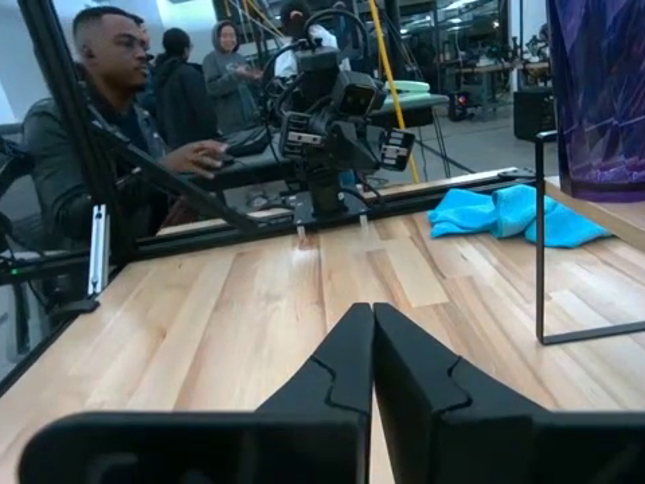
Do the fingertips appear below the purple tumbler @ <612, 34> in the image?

yes

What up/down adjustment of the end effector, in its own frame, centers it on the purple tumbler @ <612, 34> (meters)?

up by 0.080

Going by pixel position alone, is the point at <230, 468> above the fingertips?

no

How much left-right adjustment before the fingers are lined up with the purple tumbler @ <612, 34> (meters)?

right by 0.134

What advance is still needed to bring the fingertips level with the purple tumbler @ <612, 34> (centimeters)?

15.5

